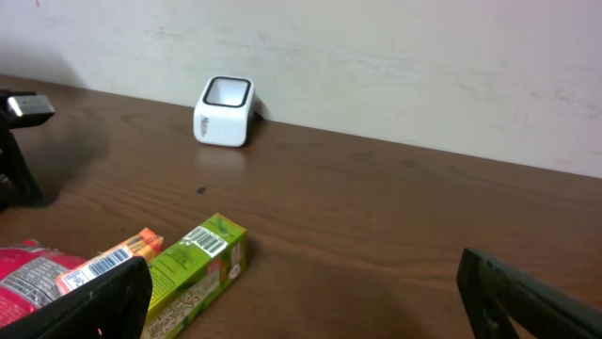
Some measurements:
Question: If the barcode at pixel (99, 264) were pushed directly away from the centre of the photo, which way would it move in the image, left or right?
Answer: left

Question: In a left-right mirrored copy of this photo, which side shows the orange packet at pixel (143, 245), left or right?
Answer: right

